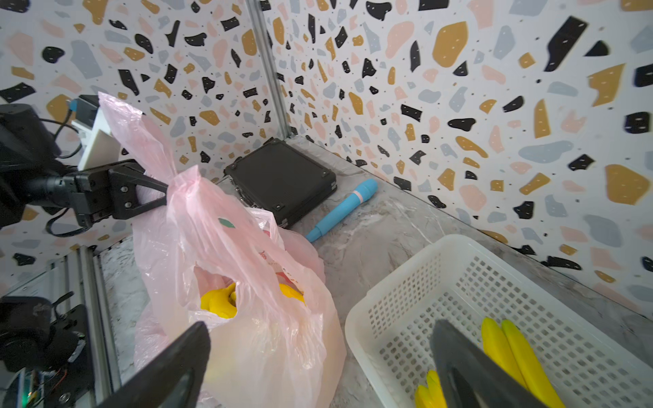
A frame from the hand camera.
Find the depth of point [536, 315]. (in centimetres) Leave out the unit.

32.4

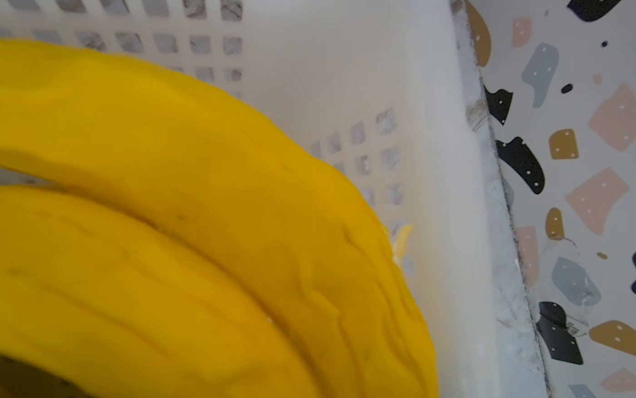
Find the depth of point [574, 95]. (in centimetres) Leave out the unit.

21.8

